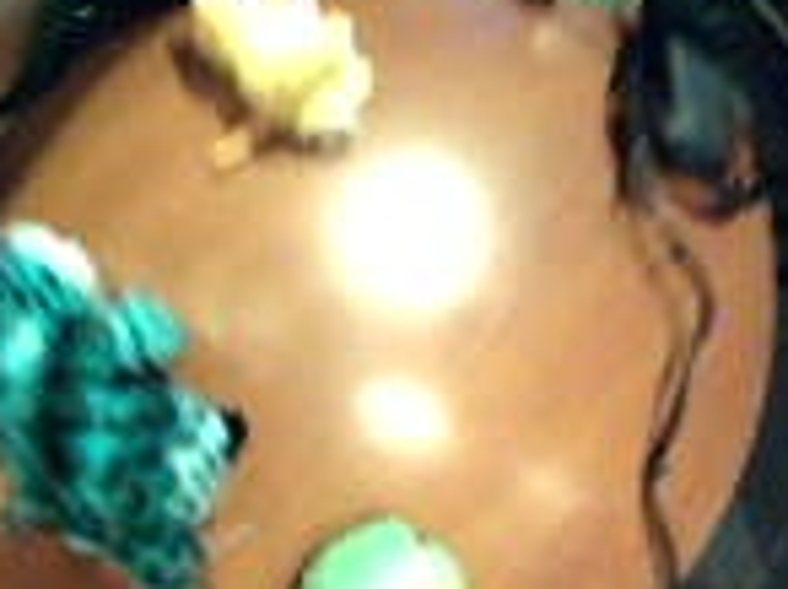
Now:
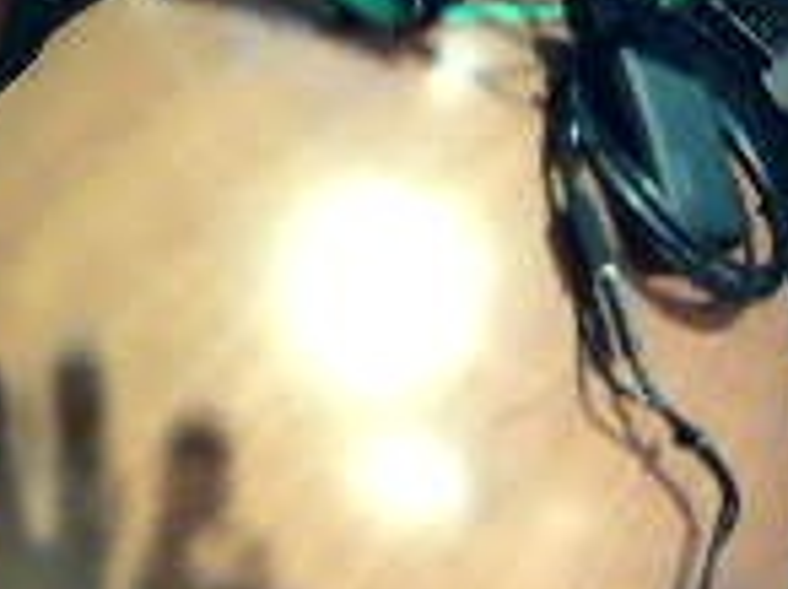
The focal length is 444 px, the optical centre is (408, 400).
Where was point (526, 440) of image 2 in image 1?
[562, 232]
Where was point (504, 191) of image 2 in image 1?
[574, 99]
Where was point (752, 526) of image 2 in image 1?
[707, 391]
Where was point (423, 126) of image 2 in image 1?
[536, 46]
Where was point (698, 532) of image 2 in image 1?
[666, 363]
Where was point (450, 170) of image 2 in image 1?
[547, 75]
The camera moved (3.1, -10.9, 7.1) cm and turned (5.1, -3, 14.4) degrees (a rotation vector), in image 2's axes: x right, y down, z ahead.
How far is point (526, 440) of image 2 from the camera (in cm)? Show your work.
Match in image 1: (562, 232)
Lens distortion: too large to triangulate
Depth by eye ≈ 16.1 cm
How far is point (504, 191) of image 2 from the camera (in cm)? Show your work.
Match in image 1: (574, 99)
Lens distortion: too large to triangulate
Depth by eye ≈ 17.2 cm
